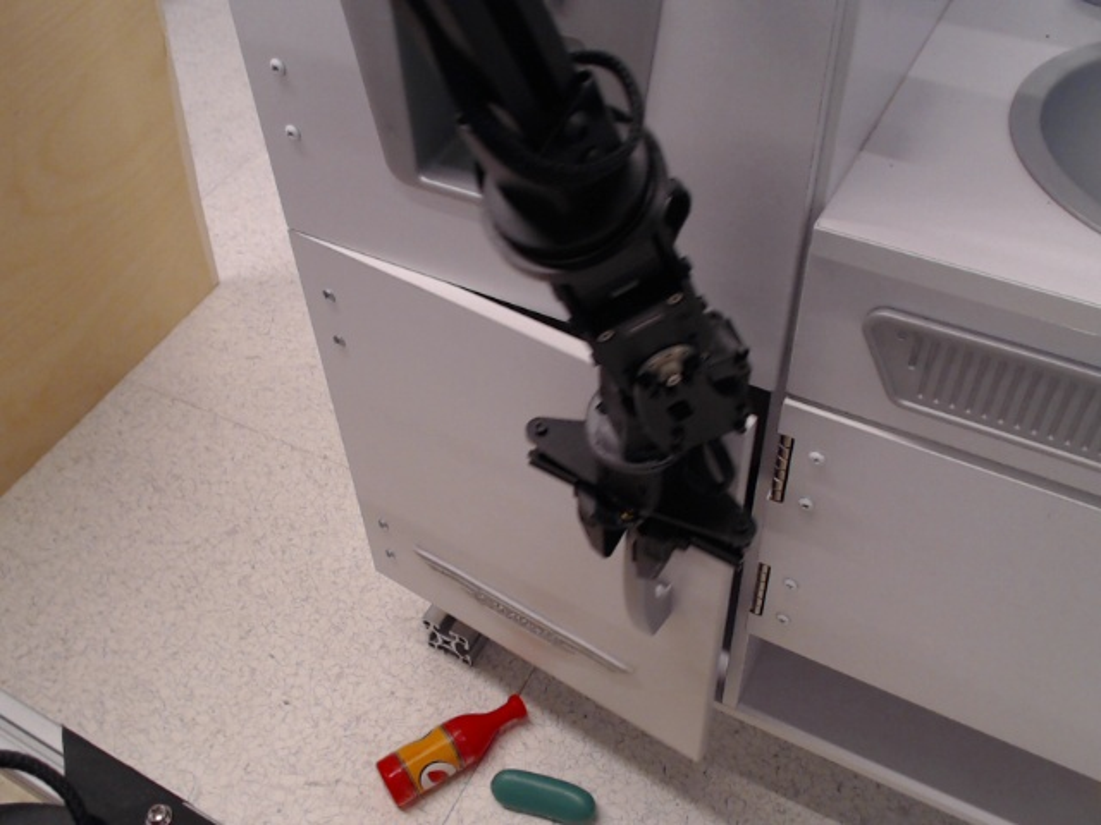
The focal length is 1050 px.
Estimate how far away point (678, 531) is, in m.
0.43
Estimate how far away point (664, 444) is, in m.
0.35
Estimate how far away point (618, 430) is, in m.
0.37
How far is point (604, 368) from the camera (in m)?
0.36
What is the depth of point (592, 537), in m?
0.46
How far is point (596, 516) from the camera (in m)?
0.44
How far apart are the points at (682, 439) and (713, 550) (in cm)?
8.9
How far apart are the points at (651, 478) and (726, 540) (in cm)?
5.6
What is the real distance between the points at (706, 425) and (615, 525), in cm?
12.3
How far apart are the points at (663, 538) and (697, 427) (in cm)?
8.5
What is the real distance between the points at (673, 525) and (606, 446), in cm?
6.5
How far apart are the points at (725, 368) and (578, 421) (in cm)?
9.7
